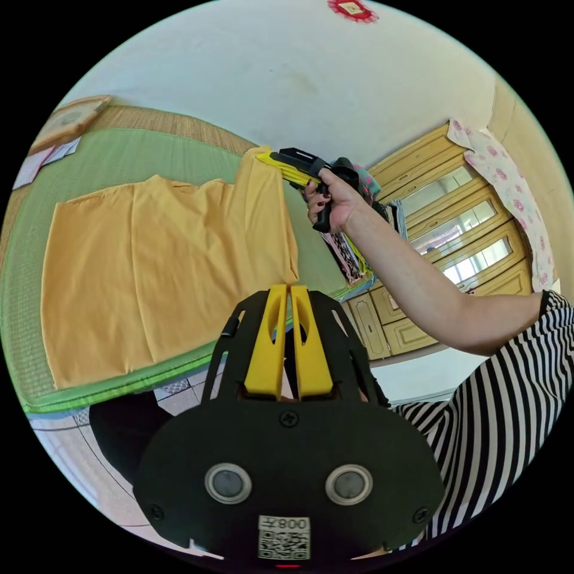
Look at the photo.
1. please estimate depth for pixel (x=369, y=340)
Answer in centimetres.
Close to 236.9 cm.
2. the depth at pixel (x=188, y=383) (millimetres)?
It's 826 mm away.
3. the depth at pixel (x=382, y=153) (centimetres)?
Its depth is about 156.2 cm.
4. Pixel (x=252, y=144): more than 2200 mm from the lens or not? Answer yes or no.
No.
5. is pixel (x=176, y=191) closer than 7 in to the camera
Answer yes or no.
No.
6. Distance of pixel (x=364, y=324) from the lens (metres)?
2.391 m.
